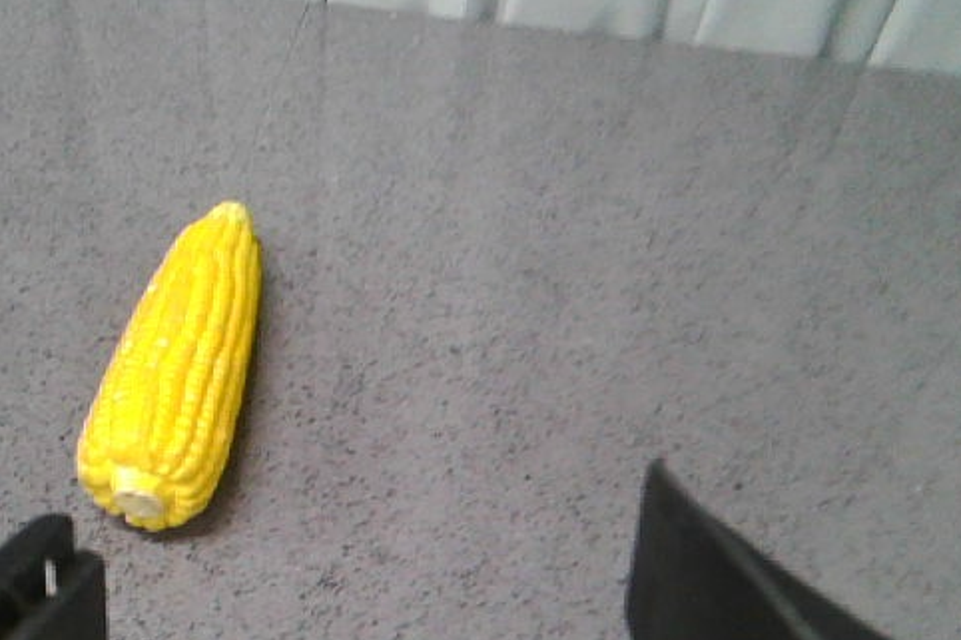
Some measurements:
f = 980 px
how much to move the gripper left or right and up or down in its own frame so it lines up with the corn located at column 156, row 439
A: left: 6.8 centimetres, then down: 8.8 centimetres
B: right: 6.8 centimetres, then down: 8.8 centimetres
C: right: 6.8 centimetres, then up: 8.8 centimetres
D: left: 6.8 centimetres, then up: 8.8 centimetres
A
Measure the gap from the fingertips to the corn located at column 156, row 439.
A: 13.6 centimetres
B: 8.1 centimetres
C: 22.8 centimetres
C
